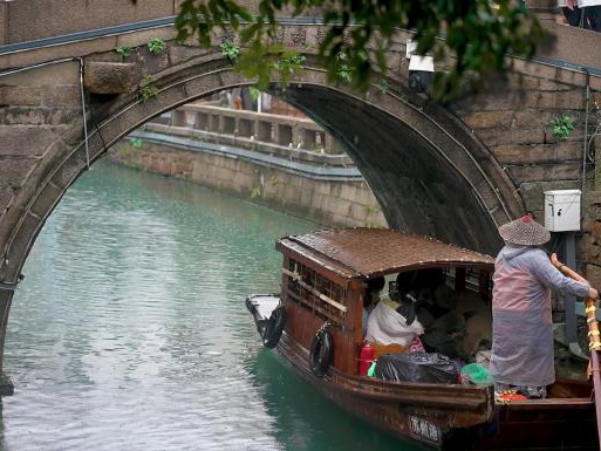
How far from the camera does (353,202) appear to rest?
21556 mm

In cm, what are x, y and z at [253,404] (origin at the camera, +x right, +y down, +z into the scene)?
(-39, 151, 1241)

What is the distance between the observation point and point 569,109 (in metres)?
14.2

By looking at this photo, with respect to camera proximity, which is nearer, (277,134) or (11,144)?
(11,144)

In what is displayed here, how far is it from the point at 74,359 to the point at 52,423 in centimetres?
214

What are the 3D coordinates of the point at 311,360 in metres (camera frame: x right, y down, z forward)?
(0.09, 1.09, 11.95)

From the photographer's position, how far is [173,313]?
15.7 metres

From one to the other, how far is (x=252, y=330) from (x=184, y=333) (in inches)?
30.5

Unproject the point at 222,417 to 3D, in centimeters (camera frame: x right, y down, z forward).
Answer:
(-63, 154, 1181)

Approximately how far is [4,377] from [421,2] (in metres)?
7.63

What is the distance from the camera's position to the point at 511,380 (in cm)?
1008

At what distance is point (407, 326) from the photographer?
1112 cm

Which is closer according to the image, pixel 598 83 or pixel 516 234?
pixel 516 234

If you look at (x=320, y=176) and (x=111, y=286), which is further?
(x=320, y=176)

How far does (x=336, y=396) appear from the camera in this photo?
38.6 feet

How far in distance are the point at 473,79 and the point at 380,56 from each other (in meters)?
0.49

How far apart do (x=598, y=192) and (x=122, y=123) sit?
152 inches

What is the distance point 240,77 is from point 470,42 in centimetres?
781

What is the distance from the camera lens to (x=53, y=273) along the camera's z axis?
18.0 metres

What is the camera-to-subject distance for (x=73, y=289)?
17.0 metres

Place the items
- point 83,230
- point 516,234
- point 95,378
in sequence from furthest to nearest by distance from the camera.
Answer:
point 83,230 > point 95,378 > point 516,234

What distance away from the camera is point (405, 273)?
1196 cm

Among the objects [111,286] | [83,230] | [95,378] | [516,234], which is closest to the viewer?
[516,234]
